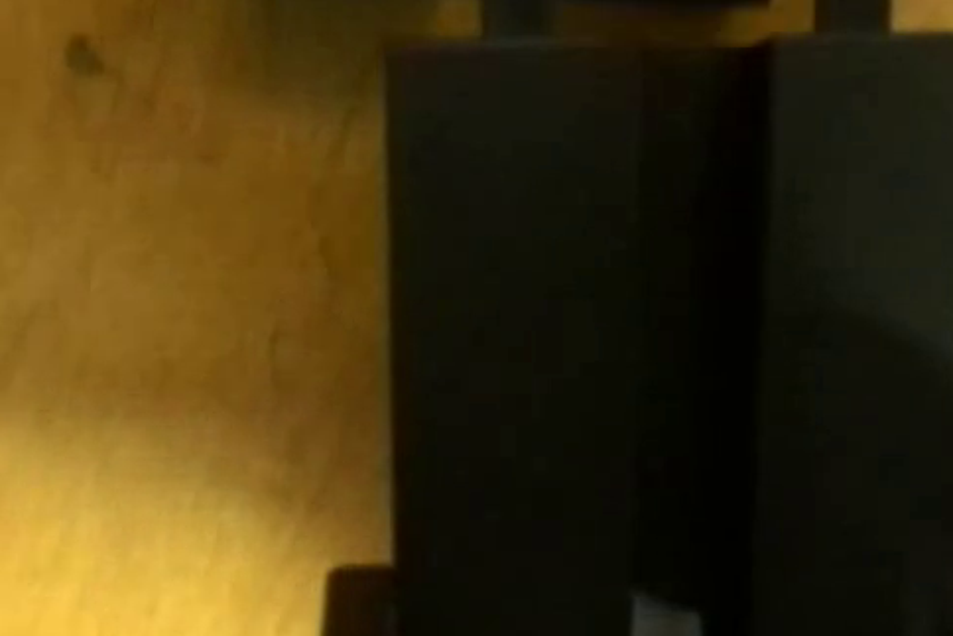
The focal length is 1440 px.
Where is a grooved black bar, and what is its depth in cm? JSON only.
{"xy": [514, 113], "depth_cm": 14.7}
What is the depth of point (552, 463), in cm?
15.5
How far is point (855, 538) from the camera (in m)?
0.158
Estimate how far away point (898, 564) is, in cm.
15.9
